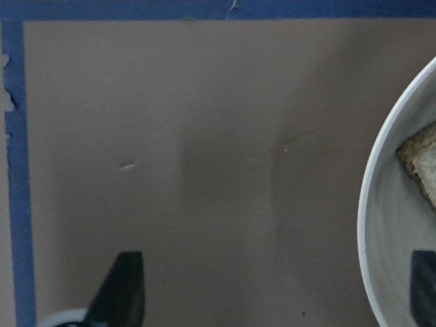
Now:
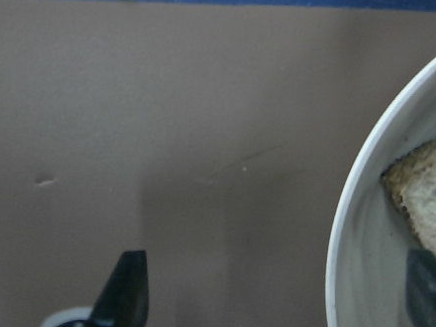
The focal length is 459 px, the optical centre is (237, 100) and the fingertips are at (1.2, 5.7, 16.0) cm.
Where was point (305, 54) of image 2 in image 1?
[331, 57]
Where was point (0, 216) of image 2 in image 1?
[90, 195]
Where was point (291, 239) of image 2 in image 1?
[326, 206]
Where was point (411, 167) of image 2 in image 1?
[420, 143]
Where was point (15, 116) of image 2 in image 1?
[101, 114]
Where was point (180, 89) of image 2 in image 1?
[232, 88]
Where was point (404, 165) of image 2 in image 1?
[415, 142]
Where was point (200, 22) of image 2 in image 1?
[247, 34]
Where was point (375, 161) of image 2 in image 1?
[391, 140]
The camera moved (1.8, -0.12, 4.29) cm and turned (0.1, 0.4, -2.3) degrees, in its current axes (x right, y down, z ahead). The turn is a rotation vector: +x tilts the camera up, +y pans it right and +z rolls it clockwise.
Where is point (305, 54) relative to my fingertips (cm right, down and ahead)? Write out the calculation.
Same point in image 1: (331, 57)
Lens distortion: small
With the camera's turn undone = (331, 57) rotated by (-0.1, -0.4, 2.3) degrees = (329, 62)
Disparity in x = 329 - 305 = 24 px
Pixels from centre = 329 - 237 = 92 px
Depth = (focal length · move right - pixels from centre · move ahead) / disparity = (459 · 1.8 - 92 · 4.29) / 24 = (826.2 - 394.68) / 24 = 431.52 / 24 = 18.0 cm
Right of the camera = (x - centre x) · depth / focal length = (305 - 237) · 18.0 / 459 = 2.7 cm
Down from the camera = (y - centre y) · depth / focal length = (54 - 100) · 18.0 / 459 = -1.8 cm
Offset = (right, down, depth) - fingertips = (2.7, -1.8, 18.0) - (1.2, 5.7, 16.0) = (1.5, -7.5, 2.0) cm
Would closing now pinch that exact spot? no
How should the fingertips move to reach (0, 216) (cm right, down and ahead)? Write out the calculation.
Same point in image 1: (90, 195)
Lens distortion: small
With the camera's turn undone = (90, 195) rotated by (-0.1, -0.4, 2.3) degrees = (83, 190)
Disparity in x = 83 - 0 = 83 px
Pixels from centre = 83 - 237 = -154 px
Depth = (focal length · move right - pixels from centre · move ahead) / disparity = (459 · 1.8 - (-154) · 4.29) / 83 = (826.2 - (-660.66)) / 83 = 1486.86 / 83 = 17.9 cm
Right of the camera = (x - centre x) · depth / focal length = (0 - 237) · 17.9 / 459 = -9.2 cm
Down from the camera = (y - centre y) · depth / focal length = (216 - 100) · 17.9 / 459 = 4.5 cm
Offset = (right, down, depth) - fingertips = (-9.2, 4.5, 17.9) - (1.2, 5.7, 16.0) = (-10.4, -1.2, 1.9) cm
Would closing now pinch that exact spot? no
